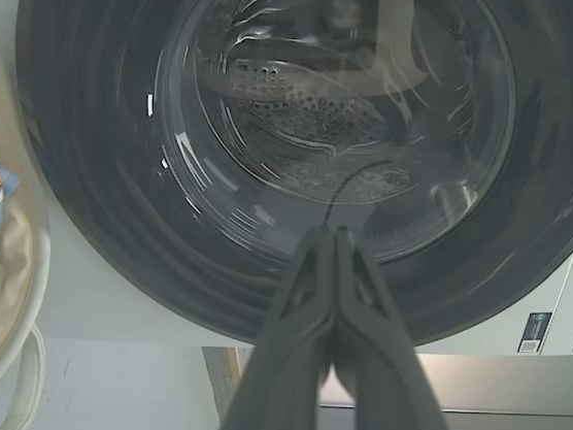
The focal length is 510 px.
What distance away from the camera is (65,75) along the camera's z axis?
40.3 cm

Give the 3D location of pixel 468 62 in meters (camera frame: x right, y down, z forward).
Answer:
(0.150, -0.126, 0.401)

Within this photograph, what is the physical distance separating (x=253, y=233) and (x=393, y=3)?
0.25 m

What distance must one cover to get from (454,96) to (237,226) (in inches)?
9.40

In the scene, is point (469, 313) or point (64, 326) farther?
point (64, 326)

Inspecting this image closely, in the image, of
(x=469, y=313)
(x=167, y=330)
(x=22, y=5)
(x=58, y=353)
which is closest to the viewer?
(x=22, y=5)

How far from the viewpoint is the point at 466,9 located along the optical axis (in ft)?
1.21

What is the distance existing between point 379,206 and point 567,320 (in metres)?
0.25

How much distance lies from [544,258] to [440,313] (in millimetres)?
114

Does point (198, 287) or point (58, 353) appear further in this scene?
point (58, 353)

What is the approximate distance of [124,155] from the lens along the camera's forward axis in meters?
0.45

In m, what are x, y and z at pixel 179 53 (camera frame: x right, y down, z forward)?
(-0.089, -0.135, 0.430)

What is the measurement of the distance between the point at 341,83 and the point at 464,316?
0.25 m

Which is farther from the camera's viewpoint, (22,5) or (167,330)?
(167,330)

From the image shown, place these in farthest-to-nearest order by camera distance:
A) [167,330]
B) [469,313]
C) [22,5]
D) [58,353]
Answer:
[58,353], [167,330], [469,313], [22,5]

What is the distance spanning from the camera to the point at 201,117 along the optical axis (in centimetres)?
46.7

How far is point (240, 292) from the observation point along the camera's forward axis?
0.52 meters

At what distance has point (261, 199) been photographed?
509 millimetres

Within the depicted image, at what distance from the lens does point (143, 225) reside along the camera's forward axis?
0.48m

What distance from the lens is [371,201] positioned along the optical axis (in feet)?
1.62

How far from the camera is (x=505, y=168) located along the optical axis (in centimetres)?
44.3

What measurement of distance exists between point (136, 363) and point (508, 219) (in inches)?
39.71

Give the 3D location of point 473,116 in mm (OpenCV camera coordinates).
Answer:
(163, -86, 427)
